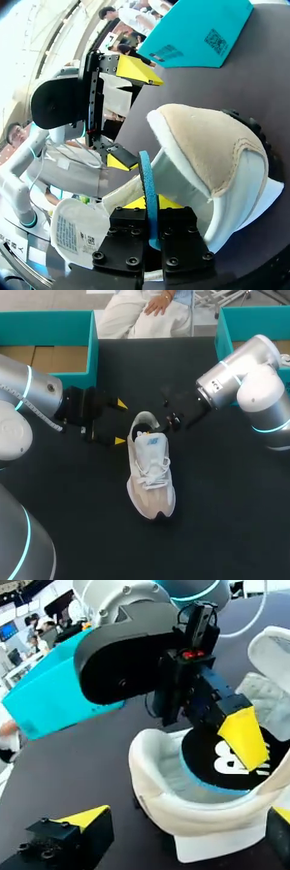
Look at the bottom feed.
Determine the additional camera distance of the spot at x=52, y=752 over the insole at x=219, y=769. (Unit: inches) Tell me briefly.
Answer: Looks like 12.3 inches.
Where along the depth axis is the spot at x=52, y=783, counting from the camera in inches? Tell me briefly.
Answer: 14.3 inches from the camera.
checking depth order, the spot at x=229, y=845 or the spot at x=85, y=720 nearer the camera? Answer in a sentence.
Answer: It's the spot at x=229, y=845.
is the spot at x=86, y=804 closer than 21 inches to the camera
Answer: yes
Please give distance of the insole at x=219, y=769 from the spot at x=85, y=720. (Unit: inches) Tell me briefly.
Answer: Roughly 15.4 inches.
What distance is there between the spot at x=52, y=783 and the spot at x=86, y=804 in inches? Tell me briefly.
Answer: ~4.4 inches
Work out how far the spot at x=281, y=789 is from the camera's viewpoint. (Unit: inches) Answer in a sentence.
Answer: That's 4.2 inches.
Depth reading at the spot at x=93, y=710 in inches? Tell me briefly.
Answer: Around 18.1 inches.
